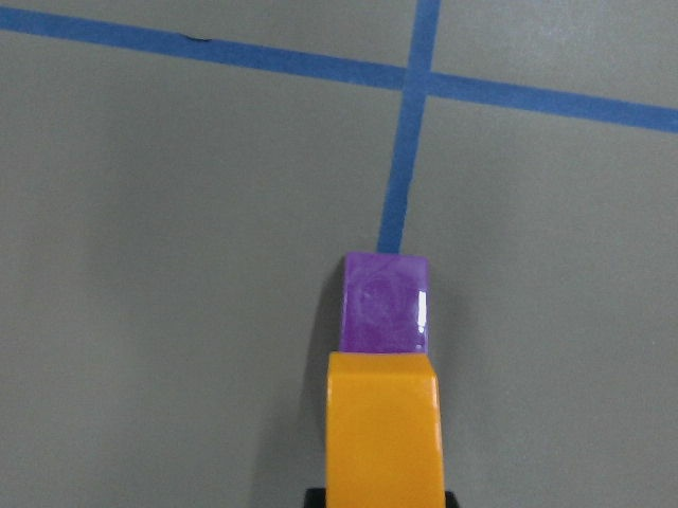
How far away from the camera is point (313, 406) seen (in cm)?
20.5

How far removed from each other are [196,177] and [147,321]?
6.4 cm

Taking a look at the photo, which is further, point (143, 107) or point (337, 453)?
point (143, 107)

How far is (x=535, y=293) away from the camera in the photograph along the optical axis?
0.20 metres

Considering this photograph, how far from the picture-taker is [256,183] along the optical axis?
206 millimetres

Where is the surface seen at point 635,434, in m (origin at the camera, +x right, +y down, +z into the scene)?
(0.121, 0.075, 0.201)

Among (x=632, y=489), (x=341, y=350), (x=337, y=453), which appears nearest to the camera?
(x=337, y=453)

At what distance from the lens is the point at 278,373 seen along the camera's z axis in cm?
20.5

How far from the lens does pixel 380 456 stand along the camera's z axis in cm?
13.4

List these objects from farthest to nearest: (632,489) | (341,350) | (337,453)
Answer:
1. (632,489)
2. (341,350)
3. (337,453)

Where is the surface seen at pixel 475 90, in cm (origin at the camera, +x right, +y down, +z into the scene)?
(5.6, -6.8, 20.4)

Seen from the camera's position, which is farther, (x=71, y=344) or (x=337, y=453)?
(x=71, y=344)

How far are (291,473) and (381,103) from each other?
16.0 cm

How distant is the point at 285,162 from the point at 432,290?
0.08 meters

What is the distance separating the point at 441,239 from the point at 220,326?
9.9 cm

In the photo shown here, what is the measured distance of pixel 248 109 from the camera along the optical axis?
0.678 feet

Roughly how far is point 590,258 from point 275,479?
0.16 metres

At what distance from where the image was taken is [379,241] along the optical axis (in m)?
0.20

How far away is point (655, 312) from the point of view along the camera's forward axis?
201 millimetres

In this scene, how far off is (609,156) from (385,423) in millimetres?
148

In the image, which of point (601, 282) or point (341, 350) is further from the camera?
point (601, 282)

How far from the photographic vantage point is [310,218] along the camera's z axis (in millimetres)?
206

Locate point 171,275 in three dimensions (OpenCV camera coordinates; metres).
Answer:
(-0.071, 0.010, 0.207)
